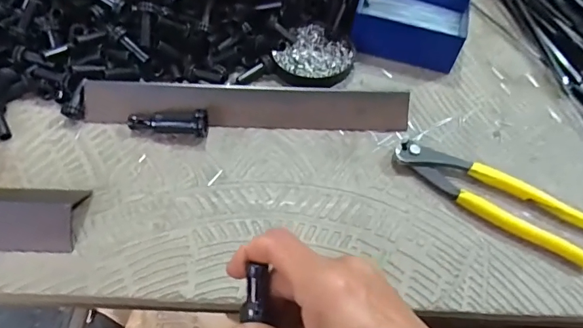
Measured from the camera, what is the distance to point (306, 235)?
0.33 meters

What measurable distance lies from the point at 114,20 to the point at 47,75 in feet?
0.26

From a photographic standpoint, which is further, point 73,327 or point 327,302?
point 73,327

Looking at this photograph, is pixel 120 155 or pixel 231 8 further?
pixel 231 8

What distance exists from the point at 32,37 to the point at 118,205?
187 millimetres

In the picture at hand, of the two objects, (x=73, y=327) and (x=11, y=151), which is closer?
(x=11, y=151)

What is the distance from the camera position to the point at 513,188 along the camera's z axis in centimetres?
35.1

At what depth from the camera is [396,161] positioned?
1.199ft

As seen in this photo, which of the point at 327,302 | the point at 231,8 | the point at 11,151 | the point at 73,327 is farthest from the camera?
the point at 73,327

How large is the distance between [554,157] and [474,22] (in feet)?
0.64

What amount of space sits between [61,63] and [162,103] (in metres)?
0.10

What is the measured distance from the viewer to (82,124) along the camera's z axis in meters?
0.37

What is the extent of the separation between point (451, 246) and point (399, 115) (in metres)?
0.13

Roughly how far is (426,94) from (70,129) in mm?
331

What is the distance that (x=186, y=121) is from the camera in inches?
14.20

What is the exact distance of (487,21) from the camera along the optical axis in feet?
1.64

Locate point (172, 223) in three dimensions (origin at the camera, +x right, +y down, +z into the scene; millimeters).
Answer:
(-89, 45, 322)

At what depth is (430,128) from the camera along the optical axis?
15.61 inches

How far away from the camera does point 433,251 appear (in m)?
0.32

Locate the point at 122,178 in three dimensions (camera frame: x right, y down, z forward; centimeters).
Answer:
(-13.6, 1.1, 34.6)

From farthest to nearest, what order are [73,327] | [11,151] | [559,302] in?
[73,327], [11,151], [559,302]

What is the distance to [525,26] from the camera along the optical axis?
49.2 centimetres

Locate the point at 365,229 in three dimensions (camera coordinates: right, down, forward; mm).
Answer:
(57, 50, 331)
